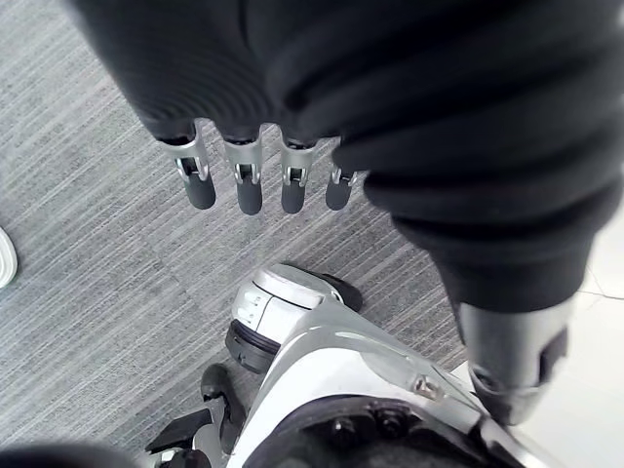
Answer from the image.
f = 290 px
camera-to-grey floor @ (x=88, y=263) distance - 544 mm
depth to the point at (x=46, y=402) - 582 mm
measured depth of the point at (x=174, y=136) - 120 mm
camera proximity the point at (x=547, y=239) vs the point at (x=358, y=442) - the point at (x=547, y=239)
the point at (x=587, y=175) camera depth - 54 mm
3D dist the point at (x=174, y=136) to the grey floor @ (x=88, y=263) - 568 mm
